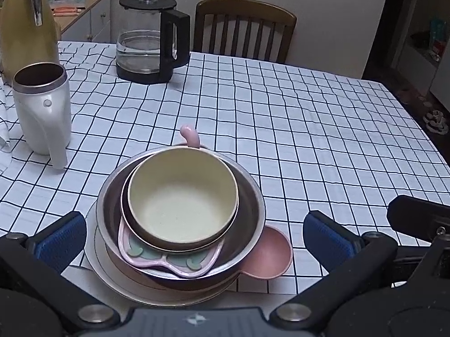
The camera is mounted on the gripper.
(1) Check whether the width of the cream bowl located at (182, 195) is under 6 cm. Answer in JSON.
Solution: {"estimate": false}
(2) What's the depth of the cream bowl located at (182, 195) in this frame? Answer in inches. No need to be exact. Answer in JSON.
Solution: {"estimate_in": 15}
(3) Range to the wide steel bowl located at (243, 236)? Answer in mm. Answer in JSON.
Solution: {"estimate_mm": 335}
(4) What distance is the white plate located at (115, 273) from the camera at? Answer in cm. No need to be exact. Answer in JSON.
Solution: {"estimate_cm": 35}
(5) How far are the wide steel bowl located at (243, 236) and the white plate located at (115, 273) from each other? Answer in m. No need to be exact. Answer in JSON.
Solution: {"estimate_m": 0.15}
